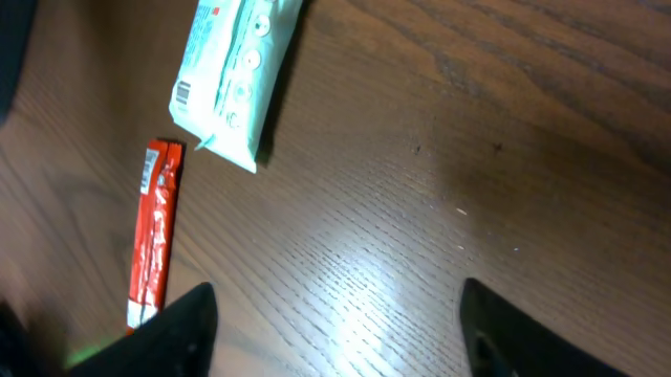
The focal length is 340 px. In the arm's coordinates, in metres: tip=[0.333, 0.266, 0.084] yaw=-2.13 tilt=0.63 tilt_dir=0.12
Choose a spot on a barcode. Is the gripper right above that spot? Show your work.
Barcode: at (152, 153)
Going straight down, the gripper lands at: (406, 261)
Offset right in the picture ≈ -0.186 m
Offset up in the picture ≈ 0.066 m
Picture right, in the arm's axes = (cos(yaw), sin(yaw)) = (cos(-2.13), sin(-2.13)) = (-0.531, -0.848)
Picture up, in the arm's axes = (-sin(yaw), cos(yaw)) = (0.848, -0.531)
Move = offset right × picture right + offset up × picture up = -0.186 × (-0.531, -0.848) + 0.066 × (0.848, -0.531) = (0.155, 0.123) m
New position = tip + move = (0.333, 0.266) + (0.155, 0.123) = (0.488, 0.389) m
Distance to move = √(0.155² + 0.123²) = 0.198 m
Lined up (within 0.02 m)? 0.198 ≥ 0.02, so no
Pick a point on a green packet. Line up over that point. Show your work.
Green packet: at (241, 32)
Going straight down, the gripper lands at: (406, 261)
Offset right in the picture ≈ -0.091 m
Offset up in the picture ≈ 0.131 m
Picture right, in the arm's axes = (cos(yaw), sin(yaw)) = (cos(-2.13), sin(-2.13)) = (-0.531, -0.848)
Picture up, in the arm's axes = (-sin(yaw), cos(yaw)) = (0.848, -0.531)
Move = offset right × picture right + offset up × picture up = -0.091 × (-0.531, -0.848) + 0.131 × (0.848, -0.531) = (0.159, 0.008) m
New position = tip + move = (0.333, 0.266) + (0.159, 0.008) = (0.492, 0.274) m
Distance to move = √(0.159² + 0.008²) = 0.159 m
Lined up to begin with (within 0.02 m)? 0.159 ≥ 0.02, so no
